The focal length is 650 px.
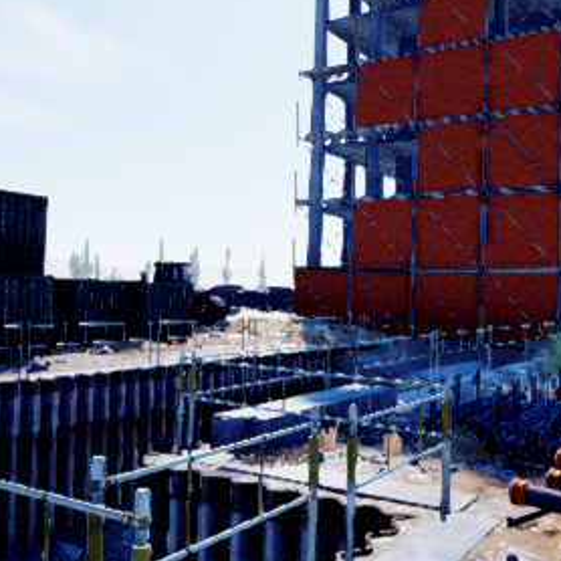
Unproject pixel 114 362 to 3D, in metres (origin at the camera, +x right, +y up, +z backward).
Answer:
(-4.91, -2.51, -20.95)

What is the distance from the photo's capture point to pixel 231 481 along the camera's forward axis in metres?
7.96

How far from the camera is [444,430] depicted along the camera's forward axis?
245 inches

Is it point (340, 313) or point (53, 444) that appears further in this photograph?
point (340, 313)

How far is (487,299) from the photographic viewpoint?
3189 cm

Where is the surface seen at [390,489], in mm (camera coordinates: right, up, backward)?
(1303, -2390, -7300)

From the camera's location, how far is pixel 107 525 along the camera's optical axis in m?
17.9

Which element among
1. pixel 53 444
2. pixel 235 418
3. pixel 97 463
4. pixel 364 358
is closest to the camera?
pixel 97 463

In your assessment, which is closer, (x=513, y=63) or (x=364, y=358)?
(x=364, y=358)

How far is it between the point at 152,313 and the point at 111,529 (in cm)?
1022

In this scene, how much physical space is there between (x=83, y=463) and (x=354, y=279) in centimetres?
2172

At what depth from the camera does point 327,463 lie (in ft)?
28.1

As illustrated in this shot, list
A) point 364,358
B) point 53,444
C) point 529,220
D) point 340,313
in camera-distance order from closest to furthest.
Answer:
point 53,444
point 364,358
point 529,220
point 340,313

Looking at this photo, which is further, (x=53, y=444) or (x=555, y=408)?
(x=53, y=444)

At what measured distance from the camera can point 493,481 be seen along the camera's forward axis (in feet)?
24.9

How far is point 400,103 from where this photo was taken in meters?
35.4

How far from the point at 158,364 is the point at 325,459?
39.9 feet

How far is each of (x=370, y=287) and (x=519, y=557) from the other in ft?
102

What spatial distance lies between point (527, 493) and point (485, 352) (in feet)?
80.0

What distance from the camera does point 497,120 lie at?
105 feet

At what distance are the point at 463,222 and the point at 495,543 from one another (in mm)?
28846

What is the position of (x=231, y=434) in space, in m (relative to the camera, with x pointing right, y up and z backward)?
(-0.60, -2.10, -9.03)

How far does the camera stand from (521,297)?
101 feet
